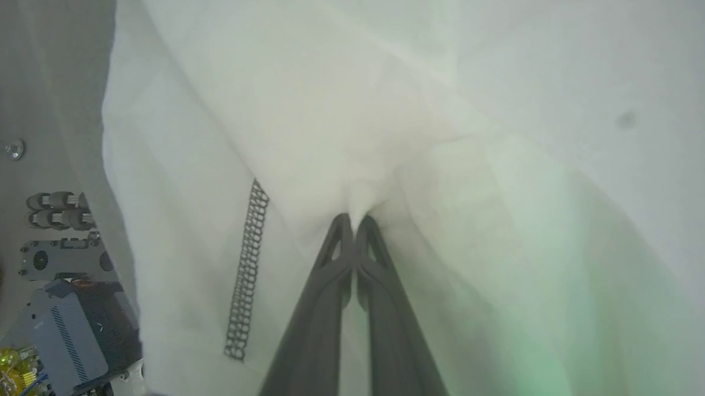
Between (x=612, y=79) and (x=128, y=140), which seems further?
(x=128, y=140)

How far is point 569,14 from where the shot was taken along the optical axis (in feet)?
0.292

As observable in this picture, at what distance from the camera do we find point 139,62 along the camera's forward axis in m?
0.111

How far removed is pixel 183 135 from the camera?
106 mm

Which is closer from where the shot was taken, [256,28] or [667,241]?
[667,241]

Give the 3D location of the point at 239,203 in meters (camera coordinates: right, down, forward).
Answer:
(-0.040, 0.002, 0.102)

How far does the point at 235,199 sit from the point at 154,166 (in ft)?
0.113

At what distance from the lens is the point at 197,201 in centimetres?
10.3

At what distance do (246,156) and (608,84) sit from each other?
116 millimetres

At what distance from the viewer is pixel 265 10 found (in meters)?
0.104

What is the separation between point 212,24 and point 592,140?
13.3cm

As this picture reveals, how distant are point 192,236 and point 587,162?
12.9 centimetres

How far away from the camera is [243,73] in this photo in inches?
4.08

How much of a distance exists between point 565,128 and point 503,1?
4.5 centimetres

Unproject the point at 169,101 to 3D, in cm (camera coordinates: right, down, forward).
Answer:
(-7.0, -3.7, 10.8)

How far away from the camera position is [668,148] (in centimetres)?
8.1

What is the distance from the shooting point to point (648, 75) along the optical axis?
8.4 centimetres

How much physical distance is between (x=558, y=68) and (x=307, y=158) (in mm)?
85

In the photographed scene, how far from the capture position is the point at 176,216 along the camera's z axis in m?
0.102

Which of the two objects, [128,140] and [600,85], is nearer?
[600,85]

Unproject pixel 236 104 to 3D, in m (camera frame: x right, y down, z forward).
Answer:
(-0.042, -0.034, 0.103)
